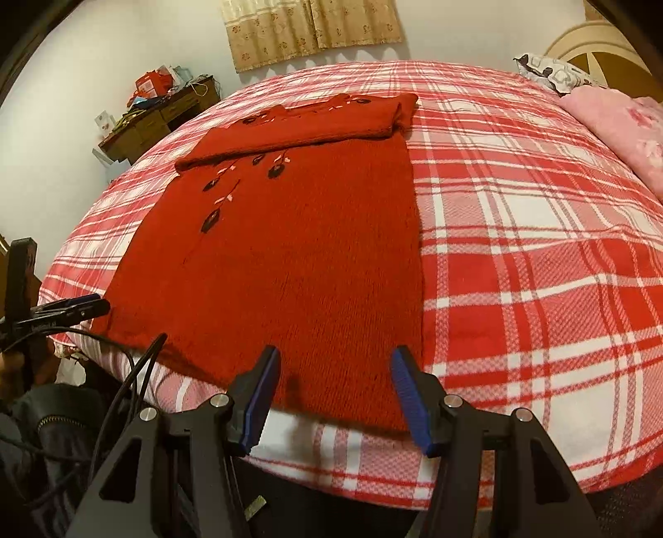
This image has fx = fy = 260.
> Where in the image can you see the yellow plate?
I don't see a yellow plate.
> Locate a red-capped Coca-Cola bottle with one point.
I can't see the red-capped Coca-Cola bottle here.
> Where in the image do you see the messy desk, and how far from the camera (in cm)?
[162, 120], 136.0 cm
